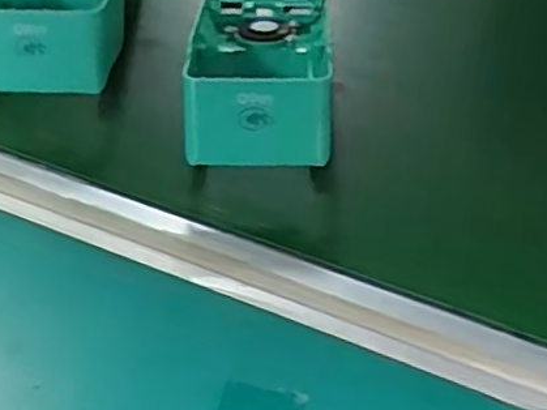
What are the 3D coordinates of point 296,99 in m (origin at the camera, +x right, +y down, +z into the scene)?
(0.012, -0.055, 0.417)

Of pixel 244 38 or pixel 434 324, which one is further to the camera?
pixel 244 38

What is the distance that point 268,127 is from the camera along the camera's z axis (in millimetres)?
417

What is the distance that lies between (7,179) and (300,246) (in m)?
0.173

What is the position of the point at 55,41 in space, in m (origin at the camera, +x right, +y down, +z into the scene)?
(-0.125, -0.093, 0.456)

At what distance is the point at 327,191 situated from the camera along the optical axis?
44.2 centimetres

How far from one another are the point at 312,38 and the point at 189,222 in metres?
0.144

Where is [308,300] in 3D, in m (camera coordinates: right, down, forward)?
(0.017, 0.048, 0.385)

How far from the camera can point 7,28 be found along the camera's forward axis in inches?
17.91

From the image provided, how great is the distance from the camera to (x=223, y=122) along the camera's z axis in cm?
41.6

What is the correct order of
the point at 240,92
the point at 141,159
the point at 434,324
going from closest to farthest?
the point at 434,324, the point at 240,92, the point at 141,159

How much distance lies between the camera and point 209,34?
47.8 cm

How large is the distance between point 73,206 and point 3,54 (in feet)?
0.334

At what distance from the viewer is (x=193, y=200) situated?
43.6cm

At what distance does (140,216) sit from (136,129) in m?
0.070

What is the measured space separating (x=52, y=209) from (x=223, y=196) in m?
0.094

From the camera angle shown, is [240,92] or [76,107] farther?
[76,107]

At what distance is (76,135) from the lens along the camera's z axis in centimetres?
47.1

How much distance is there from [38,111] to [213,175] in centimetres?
12.2

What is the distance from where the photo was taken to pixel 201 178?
44.5 centimetres

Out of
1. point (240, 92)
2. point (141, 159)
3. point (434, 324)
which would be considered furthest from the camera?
point (141, 159)

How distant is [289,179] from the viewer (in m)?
0.444
